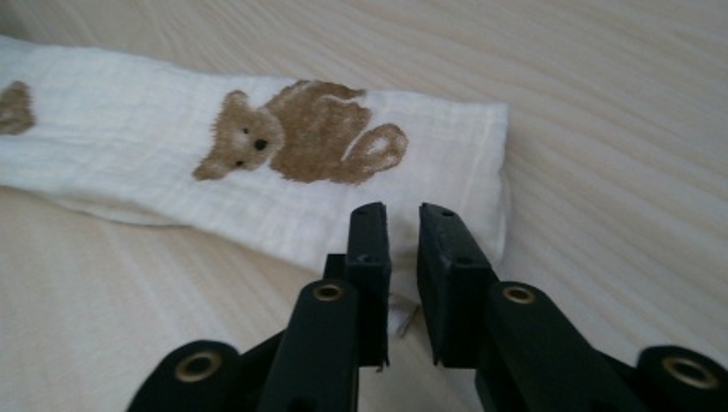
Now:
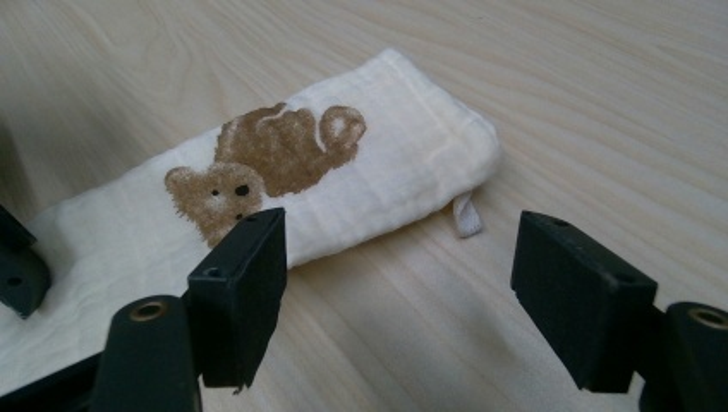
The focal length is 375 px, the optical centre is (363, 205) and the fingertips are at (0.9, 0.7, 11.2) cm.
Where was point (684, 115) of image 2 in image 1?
[699, 111]
